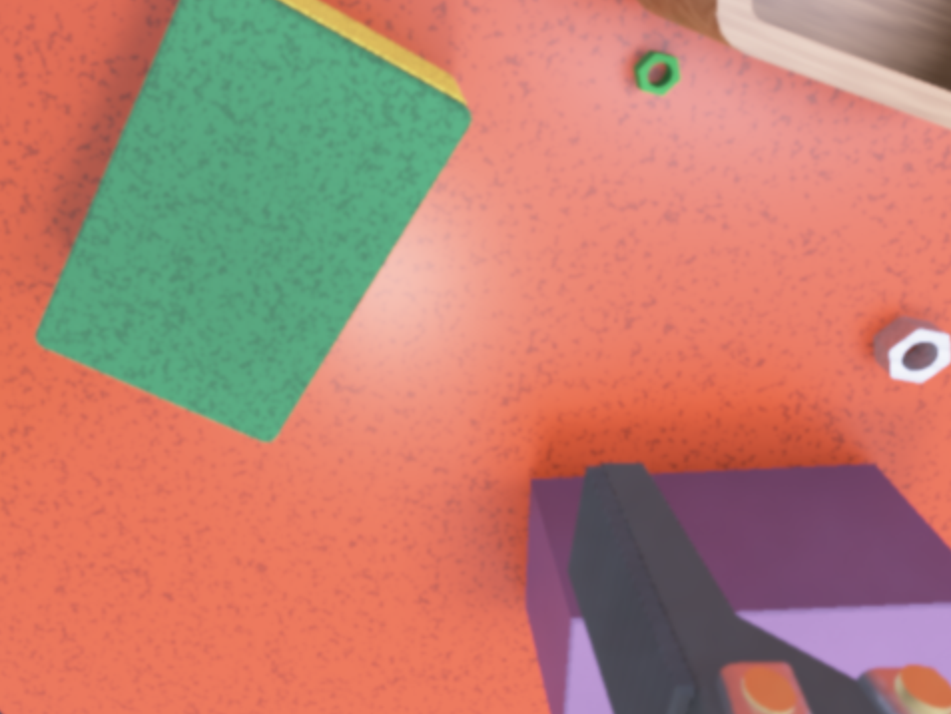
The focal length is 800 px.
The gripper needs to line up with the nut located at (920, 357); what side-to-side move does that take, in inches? right: 7.1 inches
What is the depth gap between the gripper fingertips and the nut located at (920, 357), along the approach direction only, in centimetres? 10.8 centimetres
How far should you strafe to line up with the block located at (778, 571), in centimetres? right: 12.8 centimetres
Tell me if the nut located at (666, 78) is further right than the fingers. yes
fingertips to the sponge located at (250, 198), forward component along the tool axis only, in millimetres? 84 millimetres
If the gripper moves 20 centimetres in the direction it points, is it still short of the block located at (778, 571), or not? no
